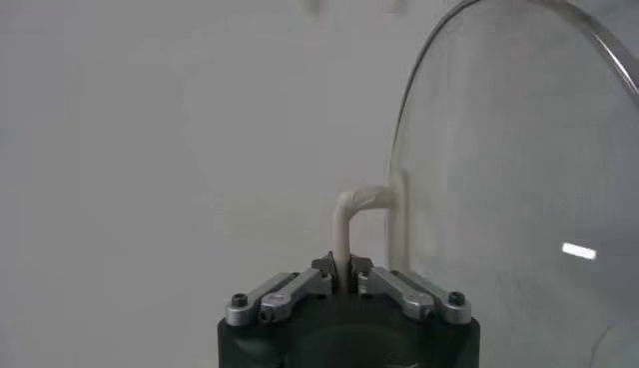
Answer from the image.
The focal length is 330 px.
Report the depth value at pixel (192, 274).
around 57.1cm
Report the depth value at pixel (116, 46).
around 52.8cm
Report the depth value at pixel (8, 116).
around 53.4cm
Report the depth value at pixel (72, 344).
around 58.0cm
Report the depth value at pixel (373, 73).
around 53.0cm
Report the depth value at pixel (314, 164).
around 54.9cm
